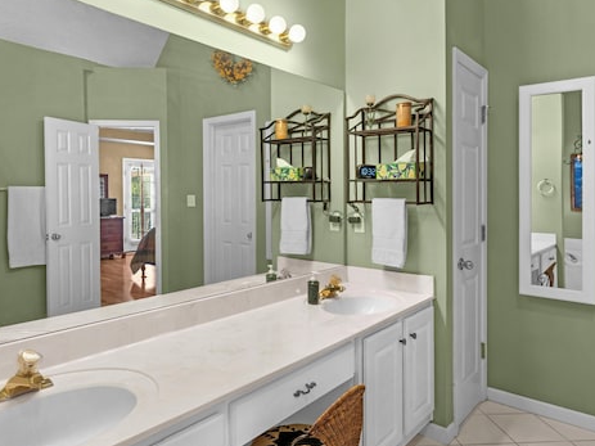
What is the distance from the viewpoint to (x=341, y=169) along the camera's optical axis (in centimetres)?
261

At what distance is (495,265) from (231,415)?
215cm

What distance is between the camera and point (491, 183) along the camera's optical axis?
9.24 feet

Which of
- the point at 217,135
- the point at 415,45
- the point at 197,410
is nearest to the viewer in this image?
the point at 197,410

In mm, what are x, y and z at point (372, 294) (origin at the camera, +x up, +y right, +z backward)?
(-380, 394, -2401)

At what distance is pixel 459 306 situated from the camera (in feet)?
8.30

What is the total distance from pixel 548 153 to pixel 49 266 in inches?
102

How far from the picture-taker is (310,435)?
1.26m

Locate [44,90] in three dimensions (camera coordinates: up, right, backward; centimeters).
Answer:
(40, -77, -127)

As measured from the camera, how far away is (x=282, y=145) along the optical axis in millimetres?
2204

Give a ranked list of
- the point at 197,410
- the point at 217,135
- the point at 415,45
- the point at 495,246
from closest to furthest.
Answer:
the point at 197,410
the point at 217,135
the point at 415,45
the point at 495,246

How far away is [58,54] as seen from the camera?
130 centimetres

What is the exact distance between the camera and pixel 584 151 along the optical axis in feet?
8.04

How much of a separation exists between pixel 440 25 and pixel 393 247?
1182 millimetres

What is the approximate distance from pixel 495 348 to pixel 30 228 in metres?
2.72

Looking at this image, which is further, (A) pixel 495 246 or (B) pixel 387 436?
(A) pixel 495 246

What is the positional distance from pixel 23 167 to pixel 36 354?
54cm

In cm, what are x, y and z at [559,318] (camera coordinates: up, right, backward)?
(-54, 150, -266)

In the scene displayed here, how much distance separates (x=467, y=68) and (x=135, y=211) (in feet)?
6.59

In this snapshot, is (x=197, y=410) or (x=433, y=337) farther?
(x=433, y=337)

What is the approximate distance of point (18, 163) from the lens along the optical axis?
1236mm

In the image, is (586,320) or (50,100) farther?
(586,320)

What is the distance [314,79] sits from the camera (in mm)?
2433
